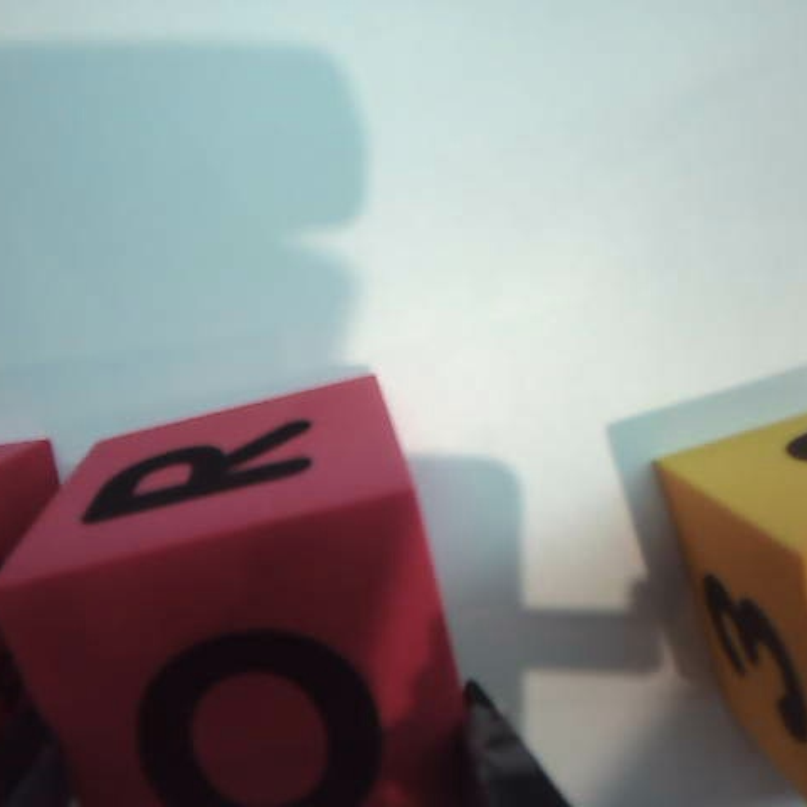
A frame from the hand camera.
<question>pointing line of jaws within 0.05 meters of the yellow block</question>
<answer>no</answer>
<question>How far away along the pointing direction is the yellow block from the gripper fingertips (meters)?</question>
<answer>0.023 meters</answer>
